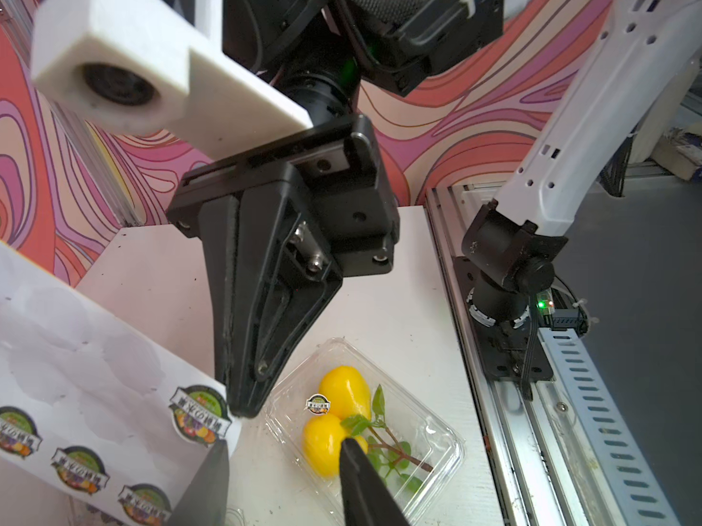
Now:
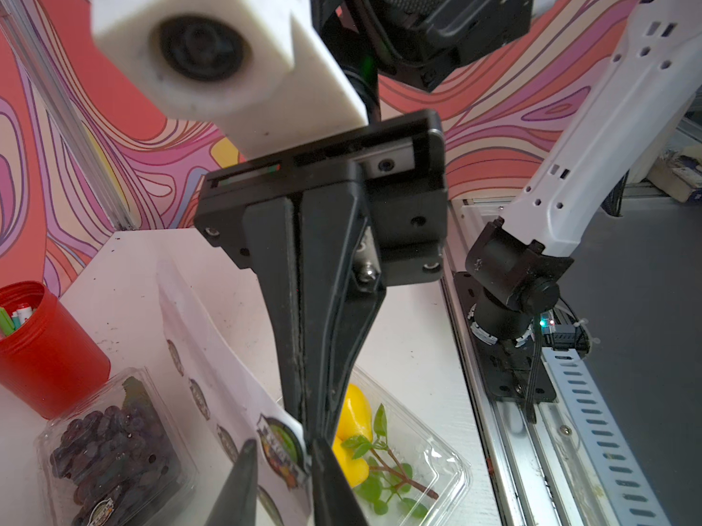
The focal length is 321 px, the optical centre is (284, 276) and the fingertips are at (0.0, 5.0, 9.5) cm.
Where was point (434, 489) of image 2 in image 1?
[429, 462]
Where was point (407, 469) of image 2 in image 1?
[406, 447]
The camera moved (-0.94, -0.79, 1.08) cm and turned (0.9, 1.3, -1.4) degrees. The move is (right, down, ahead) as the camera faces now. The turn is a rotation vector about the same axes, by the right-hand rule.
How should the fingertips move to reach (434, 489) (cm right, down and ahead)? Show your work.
Same point in image 1: (429, 462)
Lens distortion: small, but non-square pixels can throw off triangulation
Depth by eye ≈ 28.1 cm
Right of the camera ≈ 13.2 cm
Down from the camera ≈ 17.5 cm
From the fingertips = (right, down, depth) - fingertips = (13.2, 17.5, 28.1) - (0.0, 5.0, 9.5) = (13.2, 12.5, 18.6) cm
If I closed now, would that point be between the fingertips? no
